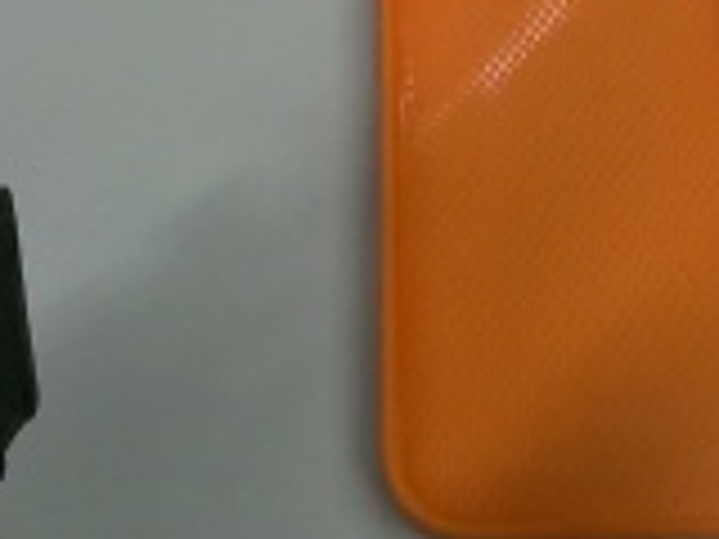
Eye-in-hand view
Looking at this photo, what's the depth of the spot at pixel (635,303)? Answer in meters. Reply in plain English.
The spot at pixel (635,303) appears at a camera distance of 0.170m.
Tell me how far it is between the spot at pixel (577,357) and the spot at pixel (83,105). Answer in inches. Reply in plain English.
Taking depth into account, the spot at pixel (577,357) and the spot at pixel (83,105) are 4.3in apart.
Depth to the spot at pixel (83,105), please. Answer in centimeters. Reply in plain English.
The camera sees the spot at pixel (83,105) at a depth of 20.0cm.
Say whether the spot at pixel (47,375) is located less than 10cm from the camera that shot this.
No.
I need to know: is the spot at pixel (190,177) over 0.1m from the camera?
Yes.
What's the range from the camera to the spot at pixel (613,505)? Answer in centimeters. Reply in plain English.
The range from the camera to the spot at pixel (613,505) is 15.9cm.
